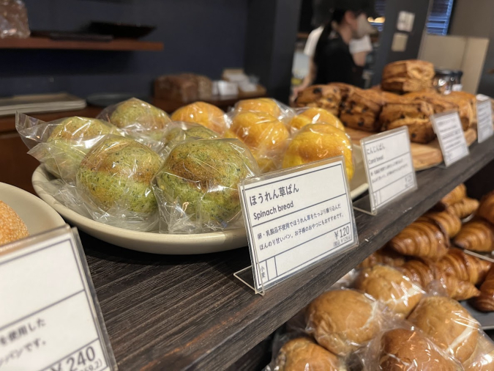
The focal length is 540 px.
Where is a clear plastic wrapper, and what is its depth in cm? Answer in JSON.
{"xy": [202, 185], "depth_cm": 42.4}
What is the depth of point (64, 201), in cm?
44.9
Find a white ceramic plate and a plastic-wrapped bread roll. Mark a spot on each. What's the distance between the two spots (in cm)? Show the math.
White ceramic plate: pixel (170, 240), depth ≈ 40.8 cm
Plastic-wrapped bread roll: pixel (343, 320), depth ≈ 55.2 cm
Gap across the image ≈ 18.4 cm
Depth gap = 55.2 - 40.8 = 14.4 cm
Distance = sqrt(gap across the image^2 + depth gap^2) = sqrt(18.4^2 + 14.4^2) = 23.4 cm
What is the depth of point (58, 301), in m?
0.315
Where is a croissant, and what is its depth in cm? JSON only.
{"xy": [437, 274], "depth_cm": 69.7}
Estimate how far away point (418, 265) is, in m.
0.705
